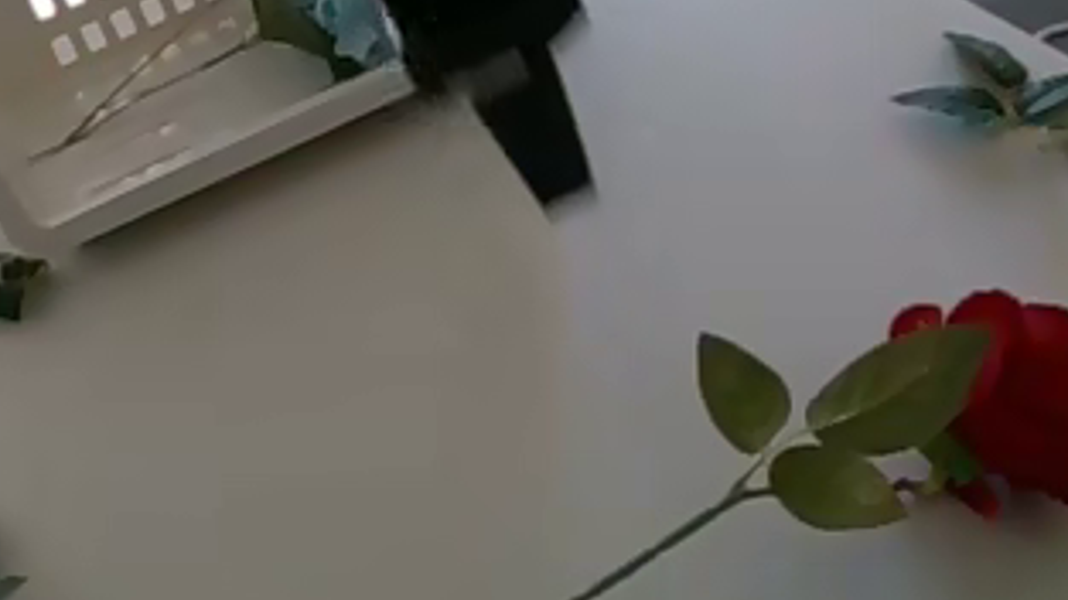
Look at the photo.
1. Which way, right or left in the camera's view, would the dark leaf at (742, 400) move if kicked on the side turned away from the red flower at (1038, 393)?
right
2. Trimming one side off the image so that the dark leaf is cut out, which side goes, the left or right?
right
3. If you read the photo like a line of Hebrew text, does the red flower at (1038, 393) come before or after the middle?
before
